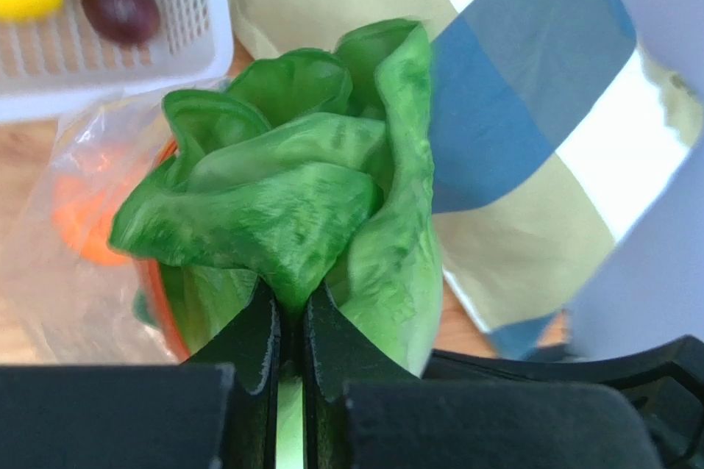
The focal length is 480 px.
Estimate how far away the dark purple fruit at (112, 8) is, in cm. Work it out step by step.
Real size: about 5.9 cm
Edge pixels: (83, 8), (158, 8)
Size in pixels = 158 - 83 = 75 px
Depth = focal length * real size / size in pixels = 480 * 5.9 / 75 = 37.8 cm
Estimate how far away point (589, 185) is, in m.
0.47
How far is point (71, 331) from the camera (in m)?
0.43
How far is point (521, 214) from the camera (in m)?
0.47
